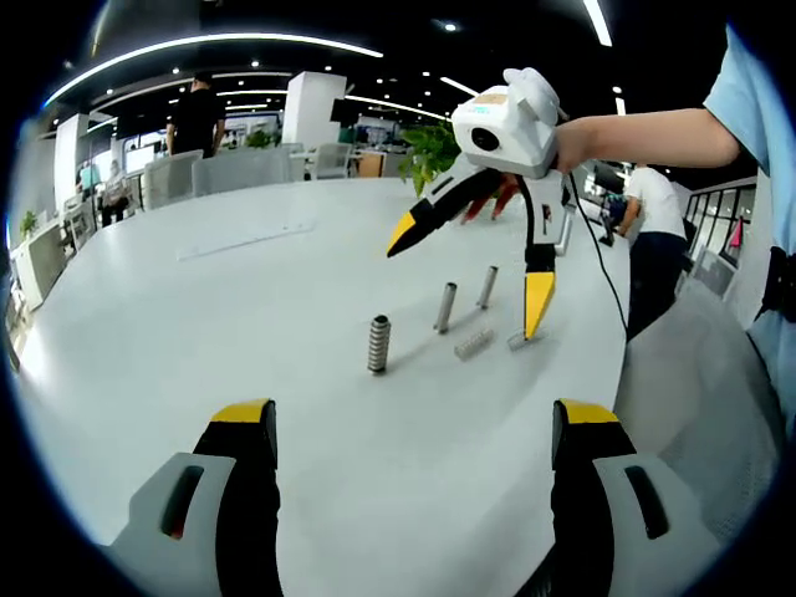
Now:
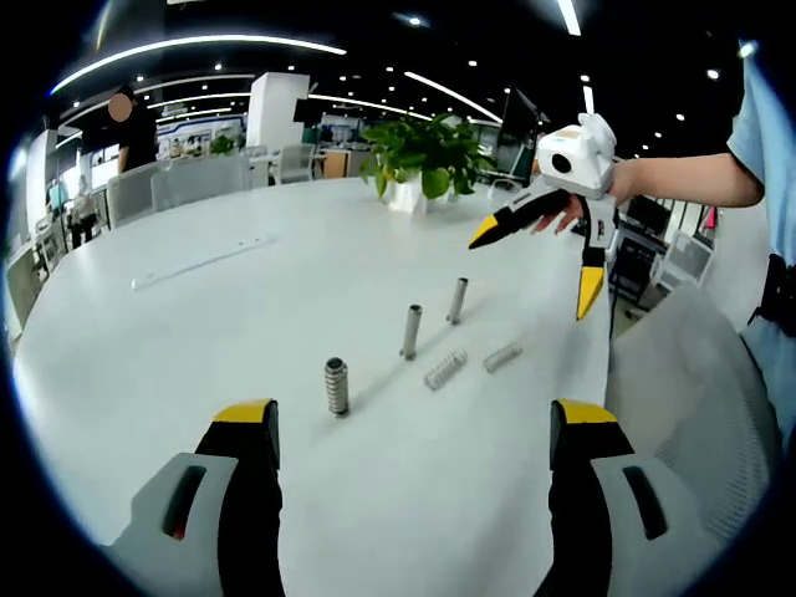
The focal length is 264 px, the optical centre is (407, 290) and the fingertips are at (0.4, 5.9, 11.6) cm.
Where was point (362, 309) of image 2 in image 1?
[400, 288]
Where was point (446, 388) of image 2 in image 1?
[473, 361]
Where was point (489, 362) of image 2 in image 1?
[512, 342]
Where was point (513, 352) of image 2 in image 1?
[536, 337]
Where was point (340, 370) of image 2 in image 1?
[385, 325]
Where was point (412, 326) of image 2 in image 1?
[446, 302]
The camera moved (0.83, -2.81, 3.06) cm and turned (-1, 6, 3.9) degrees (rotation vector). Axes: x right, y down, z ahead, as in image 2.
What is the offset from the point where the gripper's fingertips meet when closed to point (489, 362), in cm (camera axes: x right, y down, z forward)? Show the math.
In image 1: (512, 342)
Lens distortion: small
Without the rotation = (512, 342) rotated by (1, -6, -3.9) degrees = (484, 329)
Disparity in y = 329 - 362 = -33 px
Pixels from centre = 329 - 290 = 39 px
Depth = (focal length * move down - pixels from centre * move ahead) / disparity = (264 * (-2.81) - 39 * 3.06) / (-33) = (-741.84 - 119.34) / (-33) = -861.18 / (-33) = 26.1 cm
Right of the camera ~ 8.6 cm
Down from the camera ~ 7.5 cm
Offset = (right, down, depth) - fingertips = (8.6, 7.5, 26.1) - (0.4, 5.9, 11.6) = (8.2, 1.6, 14.5) cm
Between the fingers? no
